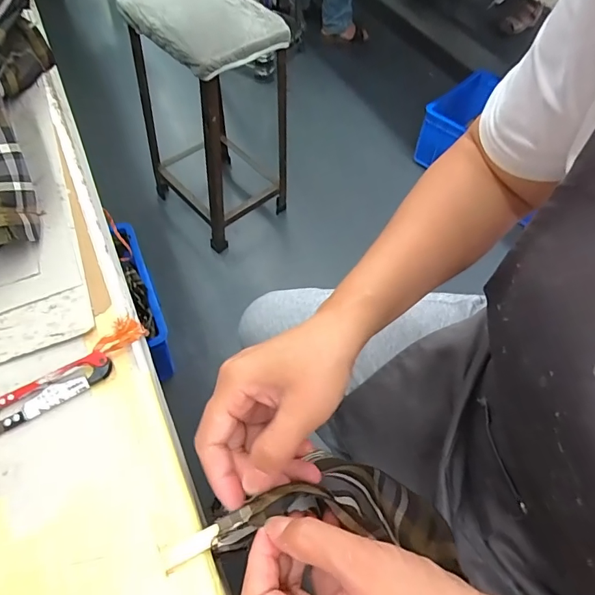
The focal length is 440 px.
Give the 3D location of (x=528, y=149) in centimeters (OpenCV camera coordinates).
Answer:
(15.4, -9.9, 29.7)

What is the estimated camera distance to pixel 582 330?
0.229 meters

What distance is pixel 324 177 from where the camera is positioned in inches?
56.81

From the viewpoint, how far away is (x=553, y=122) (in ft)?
0.891

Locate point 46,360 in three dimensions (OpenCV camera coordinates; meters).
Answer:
(-0.167, 0.042, 0.285)

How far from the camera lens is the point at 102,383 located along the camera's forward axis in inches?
10.99

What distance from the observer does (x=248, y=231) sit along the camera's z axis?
4.325ft

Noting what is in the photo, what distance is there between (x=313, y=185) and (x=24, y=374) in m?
1.234

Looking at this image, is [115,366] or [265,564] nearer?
[265,564]

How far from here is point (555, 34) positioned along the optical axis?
0.248m

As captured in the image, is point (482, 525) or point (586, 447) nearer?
point (586, 447)

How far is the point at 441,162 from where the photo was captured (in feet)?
1.169

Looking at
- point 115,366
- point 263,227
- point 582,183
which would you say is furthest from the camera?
point 263,227

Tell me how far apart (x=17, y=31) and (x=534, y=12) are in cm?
215.8

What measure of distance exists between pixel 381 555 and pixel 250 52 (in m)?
0.927

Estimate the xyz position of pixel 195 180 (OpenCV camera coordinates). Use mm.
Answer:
(-322, -367, 1360)

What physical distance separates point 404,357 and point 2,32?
50.1cm

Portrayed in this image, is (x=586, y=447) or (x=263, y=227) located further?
(x=263, y=227)

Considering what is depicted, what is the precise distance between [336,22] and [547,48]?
1.812 m

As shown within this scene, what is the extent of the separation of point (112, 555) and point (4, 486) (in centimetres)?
7.7

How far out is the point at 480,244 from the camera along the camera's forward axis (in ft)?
1.140

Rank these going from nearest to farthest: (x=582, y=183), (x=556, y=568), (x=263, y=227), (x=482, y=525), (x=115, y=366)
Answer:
(x=582, y=183), (x=115, y=366), (x=556, y=568), (x=482, y=525), (x=263, y=227)

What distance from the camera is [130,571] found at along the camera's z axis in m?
0.225
